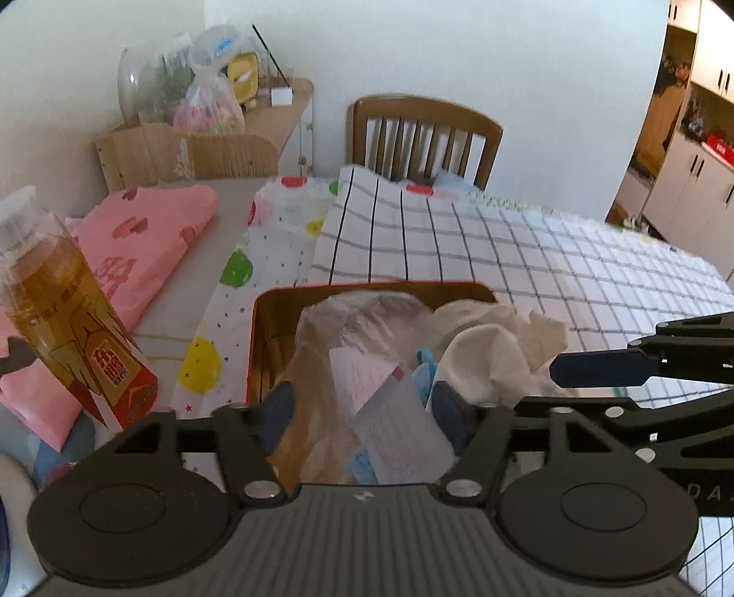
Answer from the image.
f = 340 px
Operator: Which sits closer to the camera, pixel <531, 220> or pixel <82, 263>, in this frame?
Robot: pixel <82, 263>
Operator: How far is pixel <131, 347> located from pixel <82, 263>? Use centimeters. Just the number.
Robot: 7.6
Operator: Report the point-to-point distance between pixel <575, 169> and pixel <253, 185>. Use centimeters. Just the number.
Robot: 123.7
